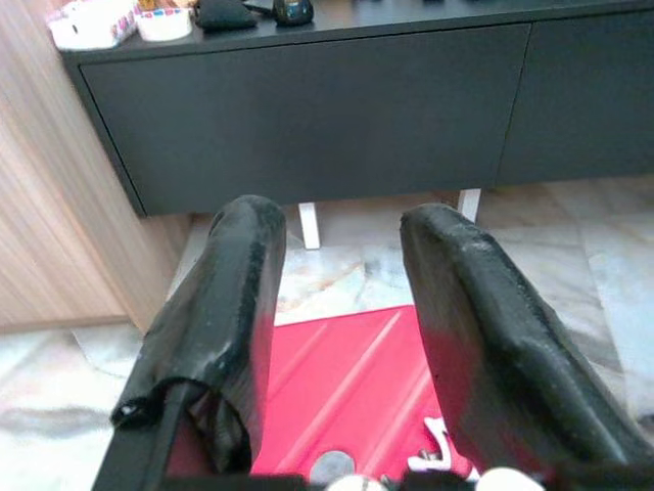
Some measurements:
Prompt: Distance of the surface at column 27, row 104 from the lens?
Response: ~0.602 meters

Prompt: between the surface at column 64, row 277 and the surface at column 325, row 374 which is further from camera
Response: the surface at column 64, row 277

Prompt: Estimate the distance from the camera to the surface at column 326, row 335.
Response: ~0.348 meters

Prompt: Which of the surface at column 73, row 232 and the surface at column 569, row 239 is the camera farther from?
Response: the surface at column 569, row 239

